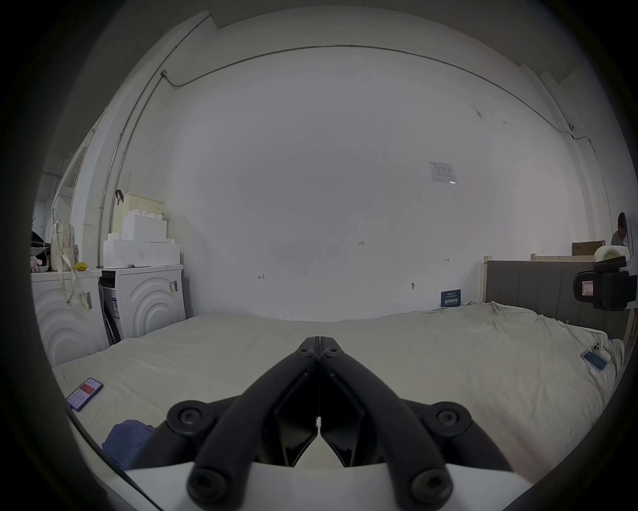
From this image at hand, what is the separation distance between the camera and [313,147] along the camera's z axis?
1.147 metres

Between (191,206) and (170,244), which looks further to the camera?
(191,206)

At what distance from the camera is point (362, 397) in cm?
5.5

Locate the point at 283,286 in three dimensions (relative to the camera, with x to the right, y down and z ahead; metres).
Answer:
(-0.222, 0.193, 1.157)

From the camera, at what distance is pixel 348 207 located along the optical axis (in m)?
1.133

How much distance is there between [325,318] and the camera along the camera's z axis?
1.132 meters

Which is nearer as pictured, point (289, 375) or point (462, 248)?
point (289, 375)

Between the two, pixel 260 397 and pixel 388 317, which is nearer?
pixel 260 397

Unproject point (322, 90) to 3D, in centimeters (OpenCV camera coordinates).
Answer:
(2.3, -134.6, 114.5)

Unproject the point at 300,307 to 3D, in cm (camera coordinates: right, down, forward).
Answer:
(-11.7, 32.3, 114.7)

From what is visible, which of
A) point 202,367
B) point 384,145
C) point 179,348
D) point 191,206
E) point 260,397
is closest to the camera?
point 260,397

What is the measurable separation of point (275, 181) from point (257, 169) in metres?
0.176

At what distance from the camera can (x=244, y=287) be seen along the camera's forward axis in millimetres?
1180

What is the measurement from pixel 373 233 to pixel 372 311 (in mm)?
487

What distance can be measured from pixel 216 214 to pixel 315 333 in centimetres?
104.1

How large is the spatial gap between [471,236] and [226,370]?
1.599 metres

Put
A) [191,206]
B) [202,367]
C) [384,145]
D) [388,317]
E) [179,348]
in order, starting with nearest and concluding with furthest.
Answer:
1. [202,367]
2. [179,348]
3. [388,317]
4. [384,145]
5. [191,206]

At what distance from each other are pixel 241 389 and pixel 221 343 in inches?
13.86

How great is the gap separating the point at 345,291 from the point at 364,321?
218mm

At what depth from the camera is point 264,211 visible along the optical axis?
3.843ft

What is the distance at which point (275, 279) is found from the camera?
1.162m

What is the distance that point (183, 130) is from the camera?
1.248m

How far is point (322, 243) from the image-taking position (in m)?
1.143
